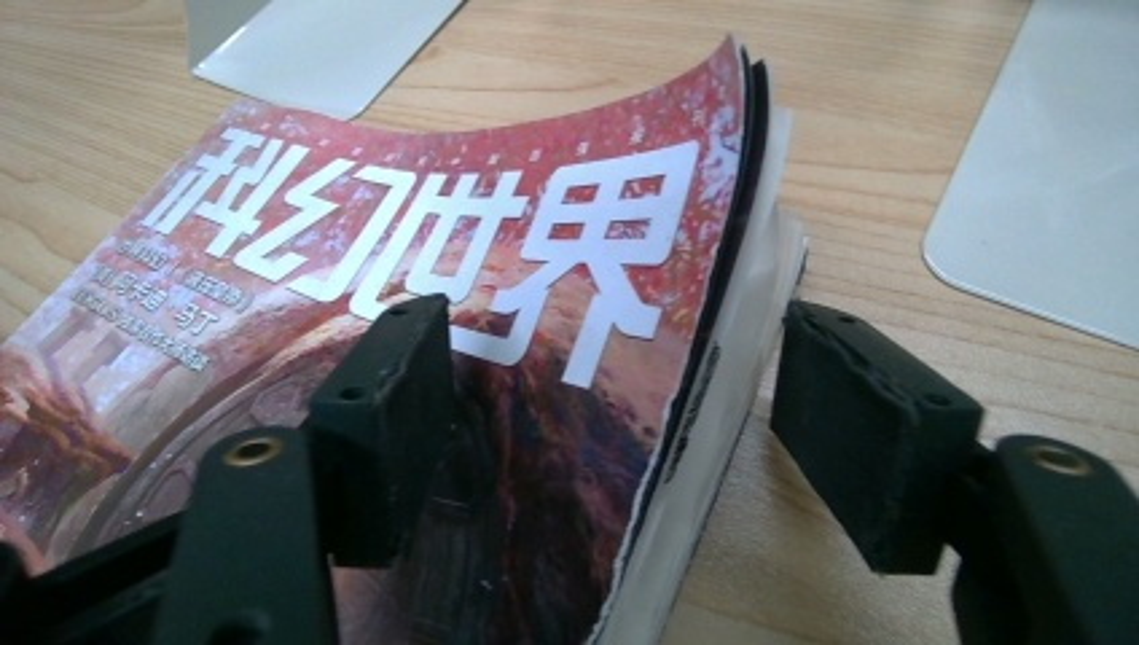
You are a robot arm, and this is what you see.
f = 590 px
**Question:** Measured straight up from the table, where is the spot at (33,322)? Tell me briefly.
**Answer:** Its height is 0.0 centimeters.

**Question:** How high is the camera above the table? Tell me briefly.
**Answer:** The camera is at 11.5 centimeters.

